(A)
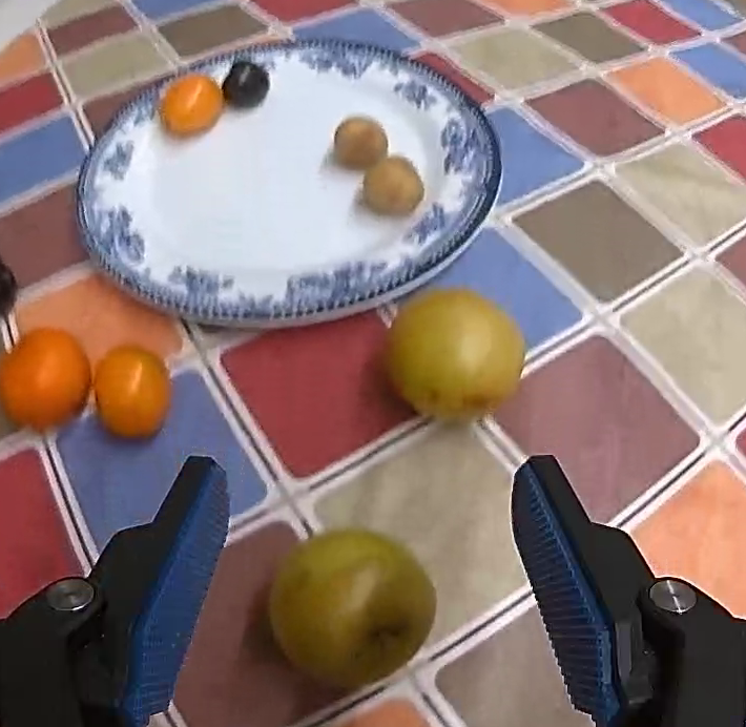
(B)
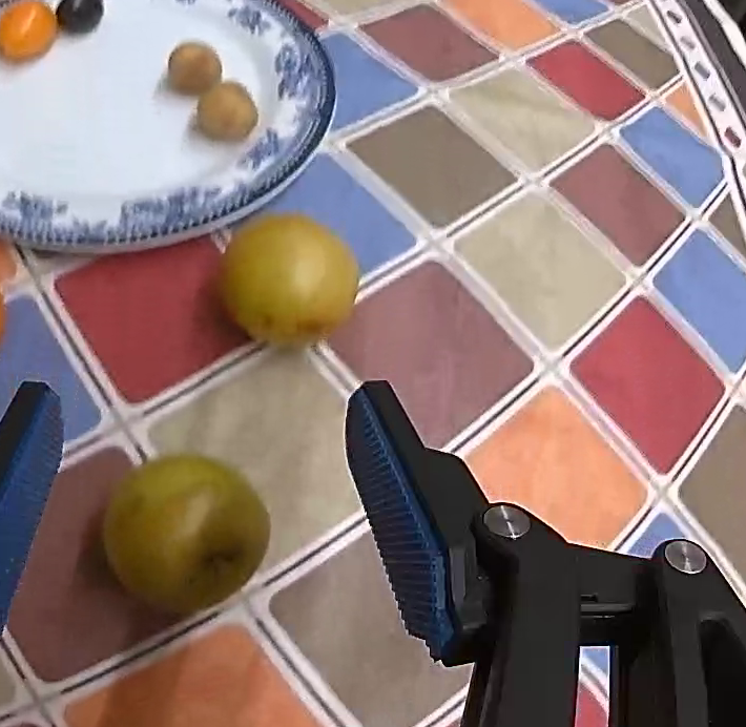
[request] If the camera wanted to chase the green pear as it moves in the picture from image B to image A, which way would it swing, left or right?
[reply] right
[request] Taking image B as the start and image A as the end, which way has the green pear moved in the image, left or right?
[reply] right
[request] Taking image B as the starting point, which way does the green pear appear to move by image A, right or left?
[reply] right
